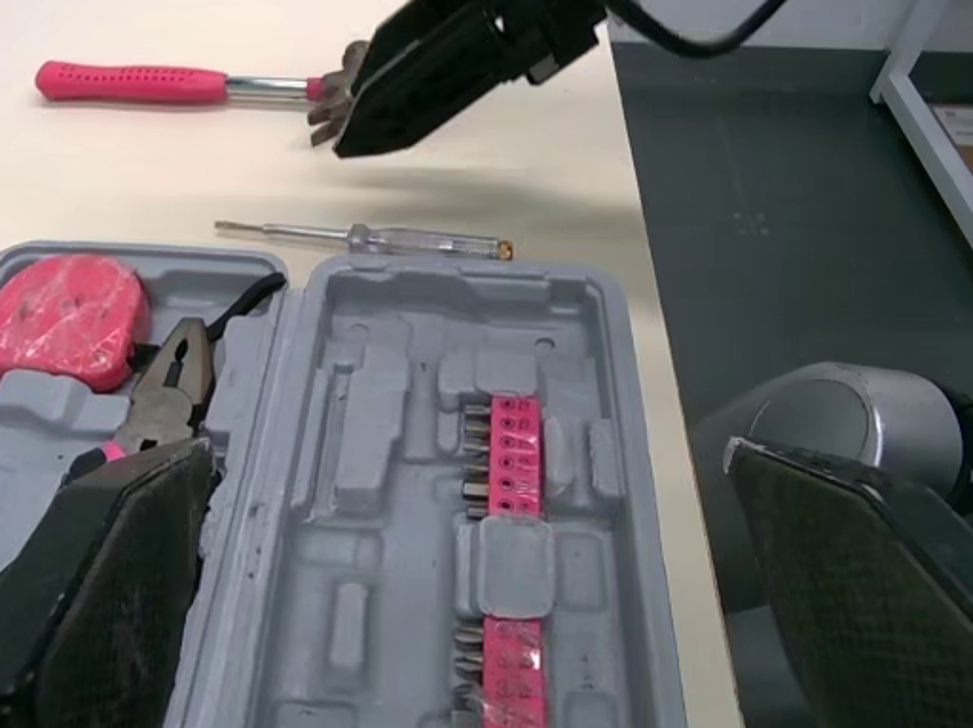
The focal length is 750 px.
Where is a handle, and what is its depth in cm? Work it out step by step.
Location: (57, 80)
Opposite edges: (35, 79), (224, 85)
Span in pixels = √((224 − 35)² + (85 − 79)²) = 189 px
True span ≈ 10.1 cm
Depth = focal length × true span / span in pixels = 750 × 10.1 / 189 = 40.1 cm
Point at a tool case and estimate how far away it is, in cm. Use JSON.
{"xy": [336, 541], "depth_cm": 22.7}
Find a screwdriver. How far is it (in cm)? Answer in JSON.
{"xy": [403, 241], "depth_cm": 31.8}
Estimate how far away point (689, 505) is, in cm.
24.8
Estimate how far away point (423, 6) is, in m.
0.291
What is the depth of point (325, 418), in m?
0.251
